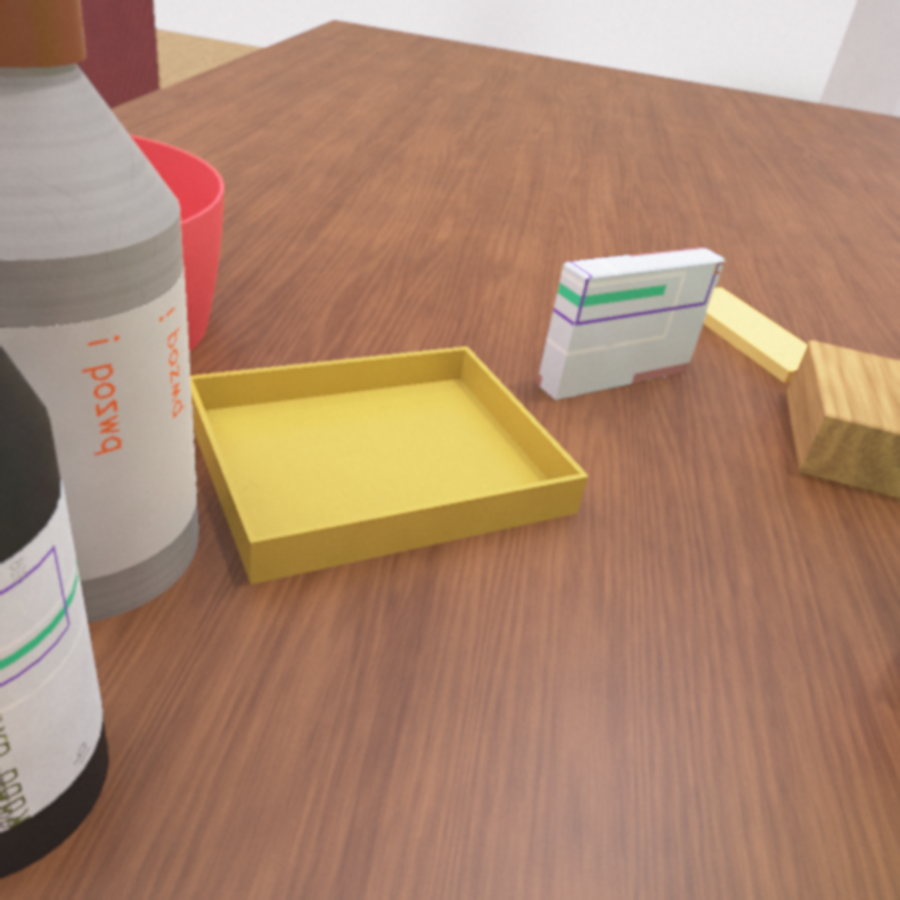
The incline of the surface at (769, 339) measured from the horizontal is 0 degrees.
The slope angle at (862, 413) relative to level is 1 degree.
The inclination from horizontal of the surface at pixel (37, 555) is 90 degrees.
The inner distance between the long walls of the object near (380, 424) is 3.4 inches.
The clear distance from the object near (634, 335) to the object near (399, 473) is 1.2 inches.
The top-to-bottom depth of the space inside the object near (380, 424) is 0.5 inches.
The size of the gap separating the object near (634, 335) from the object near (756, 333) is 1.8 inches.
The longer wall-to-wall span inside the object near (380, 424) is 4.2 inches.
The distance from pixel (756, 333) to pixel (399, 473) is 8.7 inches.
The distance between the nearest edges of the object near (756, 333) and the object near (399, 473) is 5.9 inches.
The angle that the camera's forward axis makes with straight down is 56 degrees.
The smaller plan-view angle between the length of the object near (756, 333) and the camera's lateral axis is 67 degrees.
